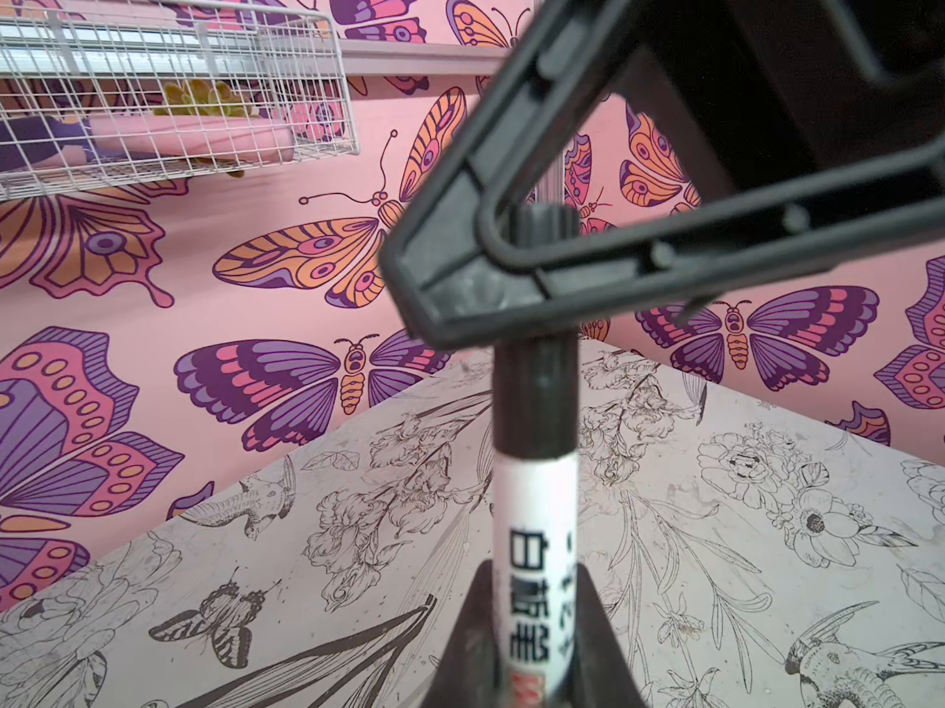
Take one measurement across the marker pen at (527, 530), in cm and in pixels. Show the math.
Actual size ≈ 1.3 cm
Edge pixels: (493, 530), (575, 530)
Size in pixels = 575 − 493 = 82 px
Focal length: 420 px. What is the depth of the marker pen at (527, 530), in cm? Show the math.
Distance = focal length × actual size ÷ size in pixels = 420 × 1.3 ÷ 82 = 6.7 cm
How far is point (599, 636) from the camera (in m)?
0.068
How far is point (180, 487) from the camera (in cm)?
45.5
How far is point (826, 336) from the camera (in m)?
0.544
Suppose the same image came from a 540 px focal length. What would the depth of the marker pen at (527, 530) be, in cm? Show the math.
Distance = focal length × actual size ÷ size in pixels = 540 × 1.3 ÷ 82 = 8.6 cm
